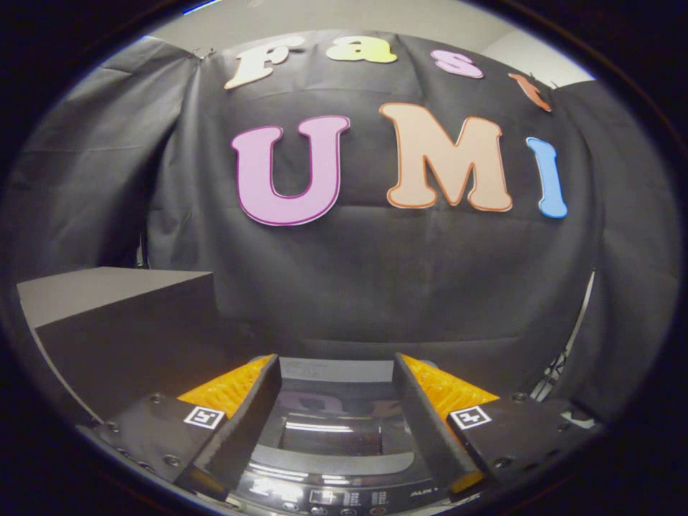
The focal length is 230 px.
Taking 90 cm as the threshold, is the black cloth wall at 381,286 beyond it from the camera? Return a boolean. False
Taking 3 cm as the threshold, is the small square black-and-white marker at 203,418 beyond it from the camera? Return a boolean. True
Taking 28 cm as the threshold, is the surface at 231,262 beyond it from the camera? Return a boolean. True
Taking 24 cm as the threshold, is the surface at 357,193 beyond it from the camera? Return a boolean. True
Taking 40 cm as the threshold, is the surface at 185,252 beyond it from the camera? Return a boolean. True
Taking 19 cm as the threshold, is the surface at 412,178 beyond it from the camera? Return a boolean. True
